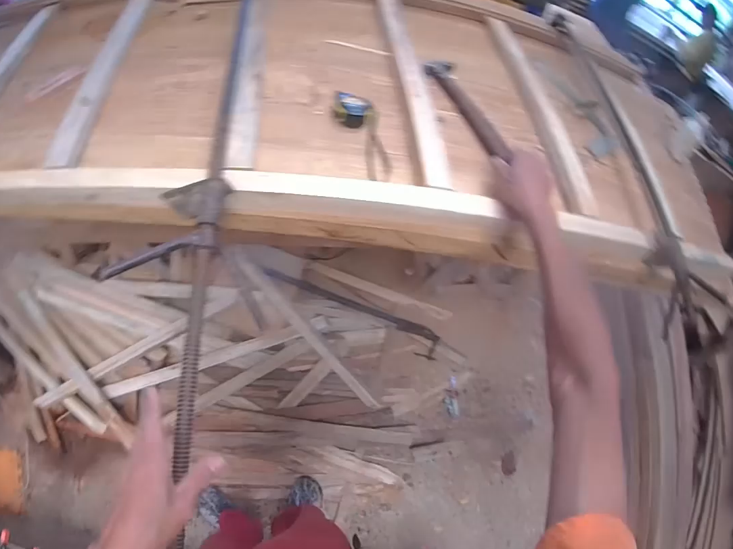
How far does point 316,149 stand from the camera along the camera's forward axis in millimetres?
631

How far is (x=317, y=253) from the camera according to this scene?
1727mm

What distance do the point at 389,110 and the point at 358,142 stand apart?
9.8 centimetres

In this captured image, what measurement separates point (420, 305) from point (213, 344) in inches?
31.84

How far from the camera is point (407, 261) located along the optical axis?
6.207 feet

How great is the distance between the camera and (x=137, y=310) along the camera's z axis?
130.6 cm

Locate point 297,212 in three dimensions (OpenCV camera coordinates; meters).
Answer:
(-0.091, -0.084, 0.554)

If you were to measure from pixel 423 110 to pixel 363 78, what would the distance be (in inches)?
6.25

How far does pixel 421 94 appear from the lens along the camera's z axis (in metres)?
0.68

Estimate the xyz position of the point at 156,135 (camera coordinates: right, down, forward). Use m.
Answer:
(-0.321, -0.227, 0.573)

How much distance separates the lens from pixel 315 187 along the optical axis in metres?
0.54

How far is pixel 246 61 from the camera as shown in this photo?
0.62m

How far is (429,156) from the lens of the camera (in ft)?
2.03

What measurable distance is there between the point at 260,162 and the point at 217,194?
127 millimetres

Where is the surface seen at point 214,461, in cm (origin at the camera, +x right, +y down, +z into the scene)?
(-13.5, 17.7, 34.4)

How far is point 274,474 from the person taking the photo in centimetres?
133.8
